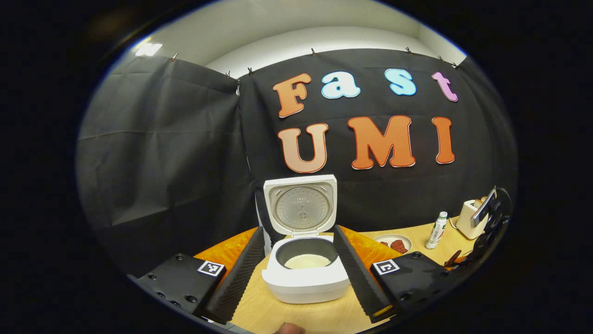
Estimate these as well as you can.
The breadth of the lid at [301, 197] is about 23.4 cm.
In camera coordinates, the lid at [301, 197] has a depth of 47.2 cm.
